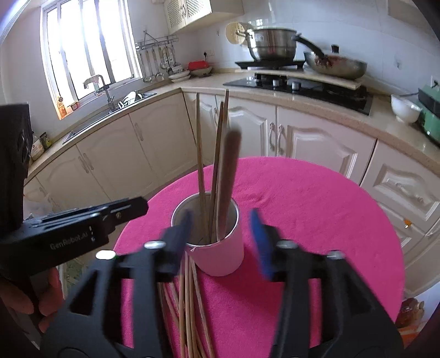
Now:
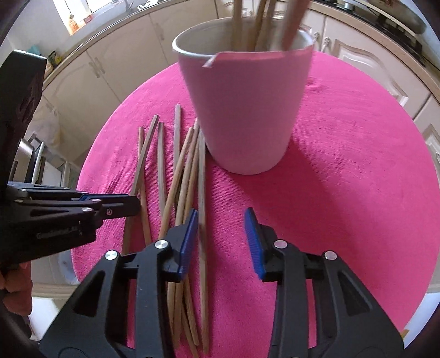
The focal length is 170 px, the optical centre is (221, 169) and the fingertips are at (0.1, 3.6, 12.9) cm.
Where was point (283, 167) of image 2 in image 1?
[246, 266]
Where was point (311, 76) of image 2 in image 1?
[261, 191]
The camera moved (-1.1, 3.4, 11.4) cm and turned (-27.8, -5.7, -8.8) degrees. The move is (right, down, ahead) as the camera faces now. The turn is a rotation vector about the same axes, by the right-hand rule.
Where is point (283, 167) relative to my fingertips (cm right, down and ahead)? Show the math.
Same point in image 1: (246, 266)
Lens distortion: too large to triangulate
Depth ≈ 14.3 cm
Right of the camera ≈ 5.5 cm
Down from the camera ≈ -0.2 cm
Offset = (right, down, depth) - fingertips = (5.5, -0.2, 14.3) - (0.1, 3.6, 12.9) = (5.4, -3.8, 1.4) cm
Would the fingertips close on that exact spot? no
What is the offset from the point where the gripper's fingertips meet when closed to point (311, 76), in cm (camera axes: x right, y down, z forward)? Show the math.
Same point in image 1: (261, 191)
Lens distortion: too large to triangulate
Depth ≈ 19.7 cm
Right of the camera ≈ 13.4 cm
Down from the camera ≈ -13.8 cm
Offset = (right, down, depth) - fingertips = (13.4, -13.8, 19.7) - (0.1, 3.6, 12.9) = (13.3, -17.4, 6.8) cm
Would the fingertips close on that exact spot? no
